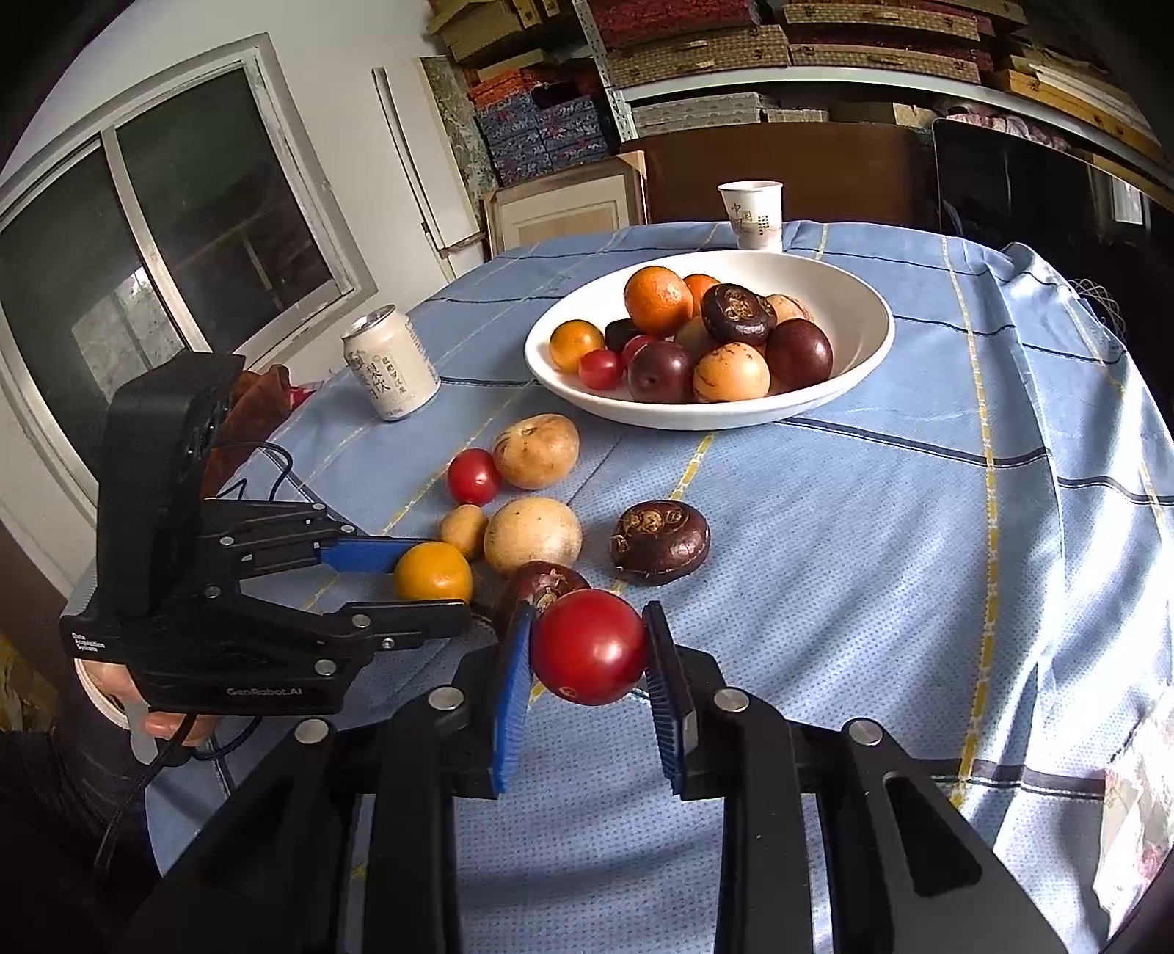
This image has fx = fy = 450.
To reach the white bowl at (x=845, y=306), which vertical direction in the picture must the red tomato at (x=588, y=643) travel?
up
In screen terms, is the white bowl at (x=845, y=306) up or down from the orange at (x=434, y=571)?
up
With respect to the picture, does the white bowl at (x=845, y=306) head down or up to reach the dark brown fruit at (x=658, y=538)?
down
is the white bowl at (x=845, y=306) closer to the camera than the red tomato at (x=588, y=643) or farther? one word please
farther
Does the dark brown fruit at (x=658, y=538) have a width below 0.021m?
no
